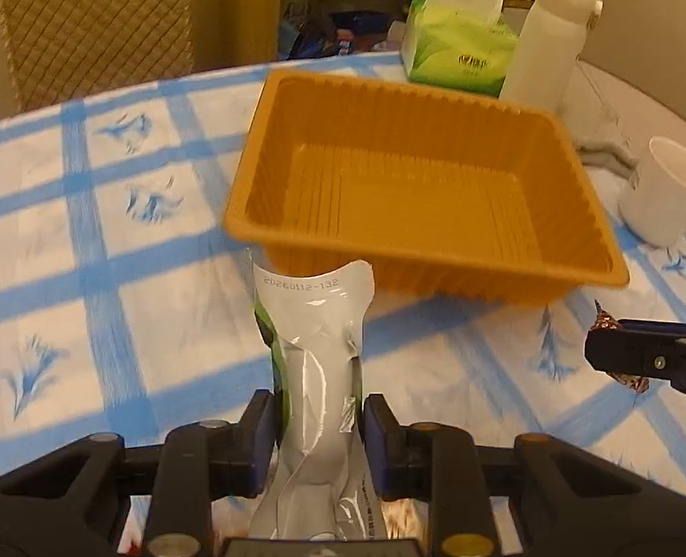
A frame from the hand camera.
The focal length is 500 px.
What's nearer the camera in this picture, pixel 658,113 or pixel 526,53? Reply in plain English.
For pixel 658,113 versus pixel 526,53, closer to the camera is pixel 526,53.
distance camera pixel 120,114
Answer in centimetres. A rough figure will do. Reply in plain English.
Relative to the camera, pixel 120,114 sits at a depth of 46 cm.
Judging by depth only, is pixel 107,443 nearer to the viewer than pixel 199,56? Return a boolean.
True
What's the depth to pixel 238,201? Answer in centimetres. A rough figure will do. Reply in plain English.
Along the camera's viewing axis, pixel 238,201 is 30 cm out.
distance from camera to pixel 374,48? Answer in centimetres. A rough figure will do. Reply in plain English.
The camera sees pixel 374,48 at a depth of 116 cm.
